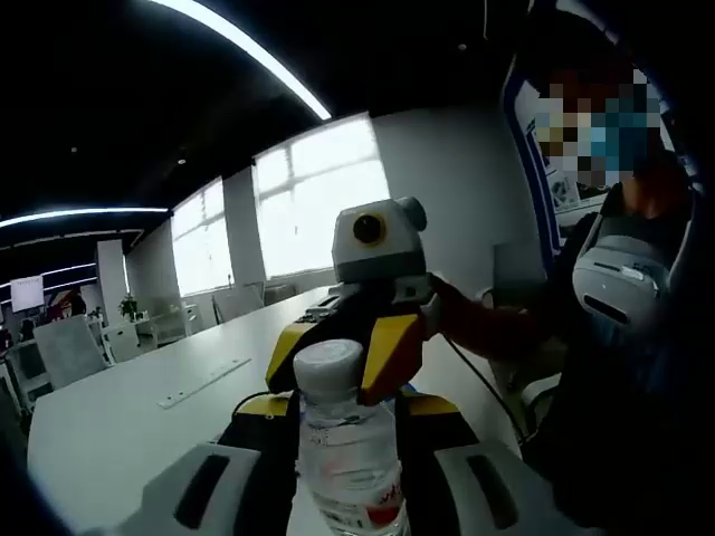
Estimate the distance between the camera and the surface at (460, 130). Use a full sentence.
The estimated depth of the surface at (460, 130) from the camera is 1.96 metres.
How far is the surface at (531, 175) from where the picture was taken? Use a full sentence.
The surface at (531, 175) has a depth from the camera of 1.69 metres.
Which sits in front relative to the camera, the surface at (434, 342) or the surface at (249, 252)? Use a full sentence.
Of the surface at (434, 342) and the surface at (249, 252), the camera is closer to the surface at (434, 342).
